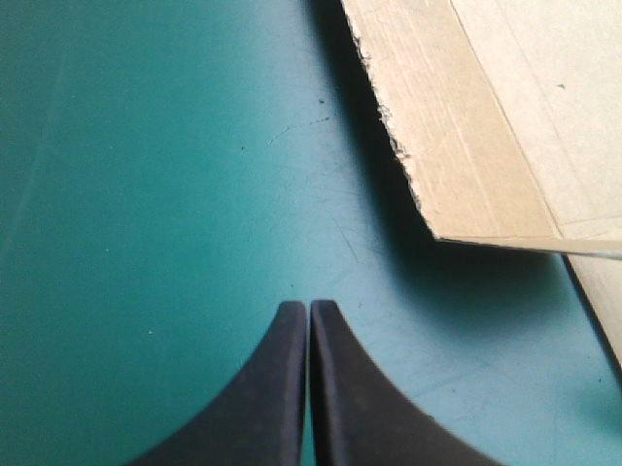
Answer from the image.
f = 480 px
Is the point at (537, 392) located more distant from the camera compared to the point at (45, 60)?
no
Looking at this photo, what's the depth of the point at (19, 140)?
about 28.6 centimeters
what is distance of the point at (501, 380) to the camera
about 23.7 centimeters
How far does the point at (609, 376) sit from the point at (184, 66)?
about 29.1 centimeters
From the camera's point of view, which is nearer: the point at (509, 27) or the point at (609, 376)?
the point at (609, 376)
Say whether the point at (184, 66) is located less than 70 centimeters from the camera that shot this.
yes
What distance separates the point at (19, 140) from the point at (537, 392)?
about 31.3 centimeters
